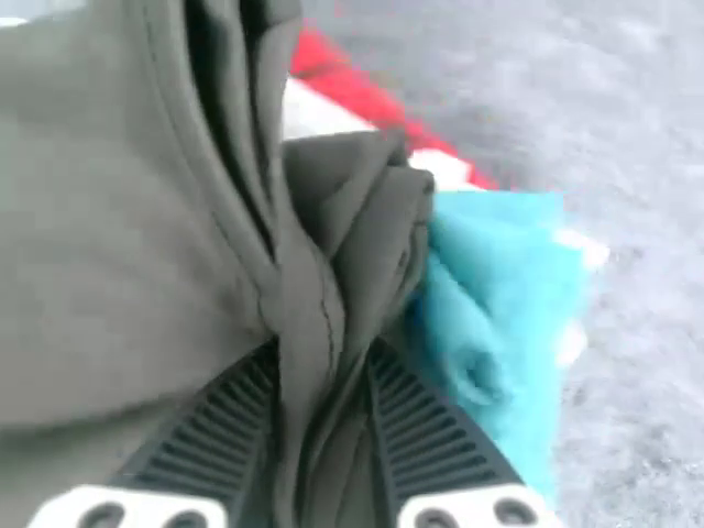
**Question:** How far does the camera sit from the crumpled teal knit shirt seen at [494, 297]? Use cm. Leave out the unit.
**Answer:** 12.2

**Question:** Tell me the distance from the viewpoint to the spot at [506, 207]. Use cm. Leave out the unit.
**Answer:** 13.5

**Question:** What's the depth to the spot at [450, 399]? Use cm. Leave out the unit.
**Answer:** 9.9

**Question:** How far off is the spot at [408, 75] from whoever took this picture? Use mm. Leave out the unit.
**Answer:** 234

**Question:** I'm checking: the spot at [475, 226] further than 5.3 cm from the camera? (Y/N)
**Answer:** Y

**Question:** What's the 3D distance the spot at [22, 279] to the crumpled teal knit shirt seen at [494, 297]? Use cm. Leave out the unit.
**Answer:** 12.7

